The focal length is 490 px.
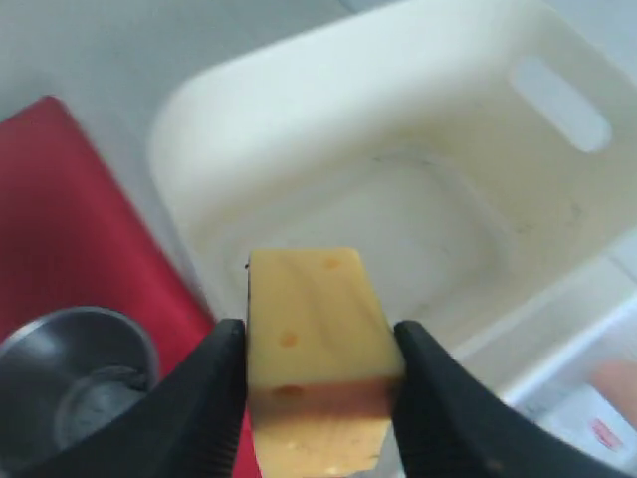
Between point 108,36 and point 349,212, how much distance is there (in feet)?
0.86

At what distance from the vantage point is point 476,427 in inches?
2.89

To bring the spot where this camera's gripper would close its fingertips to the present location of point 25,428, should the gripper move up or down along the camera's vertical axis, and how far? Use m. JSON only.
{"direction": "down", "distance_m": 0.073}

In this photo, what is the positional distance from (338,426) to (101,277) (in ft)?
0.84

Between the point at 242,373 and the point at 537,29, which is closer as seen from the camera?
the point at 242,373

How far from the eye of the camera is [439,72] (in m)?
0.36

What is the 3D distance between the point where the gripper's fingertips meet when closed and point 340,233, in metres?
0.24

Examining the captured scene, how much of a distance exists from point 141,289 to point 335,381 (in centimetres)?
25.0

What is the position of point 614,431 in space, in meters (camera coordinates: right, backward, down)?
(0.165, -0.273, 0.117)

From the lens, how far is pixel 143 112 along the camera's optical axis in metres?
0.39

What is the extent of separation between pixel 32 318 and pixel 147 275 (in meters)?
0.07

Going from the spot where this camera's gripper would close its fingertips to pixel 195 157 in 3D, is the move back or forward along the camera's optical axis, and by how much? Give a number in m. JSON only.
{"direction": "forward", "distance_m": 0.158}

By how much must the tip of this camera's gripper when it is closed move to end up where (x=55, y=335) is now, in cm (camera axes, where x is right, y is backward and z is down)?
(-13.0, -12.3, 2.3)

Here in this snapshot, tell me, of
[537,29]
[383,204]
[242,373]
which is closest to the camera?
[242,373]

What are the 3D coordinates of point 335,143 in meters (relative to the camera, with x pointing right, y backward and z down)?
(0.015, -0.373, -0.058)

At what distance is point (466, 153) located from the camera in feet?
1.27

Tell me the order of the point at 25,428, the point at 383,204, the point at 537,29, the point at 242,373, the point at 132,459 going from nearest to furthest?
the point at 132,459 → the point at 242,373 → the point at 25,428 → the point at 537,29 → the point at 383,204

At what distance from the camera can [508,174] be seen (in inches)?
14.23

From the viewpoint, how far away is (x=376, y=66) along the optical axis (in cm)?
33.0

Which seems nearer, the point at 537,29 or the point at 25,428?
the point at 25,428

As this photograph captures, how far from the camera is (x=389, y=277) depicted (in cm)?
35.0

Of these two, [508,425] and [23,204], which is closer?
[508,425]

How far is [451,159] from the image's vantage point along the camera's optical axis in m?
0.40

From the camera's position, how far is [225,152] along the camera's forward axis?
29.9 centimetres

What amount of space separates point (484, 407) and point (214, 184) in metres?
0.26

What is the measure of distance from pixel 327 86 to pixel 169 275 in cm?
16.1

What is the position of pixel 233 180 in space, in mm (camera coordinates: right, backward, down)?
(-55, -324, -26)
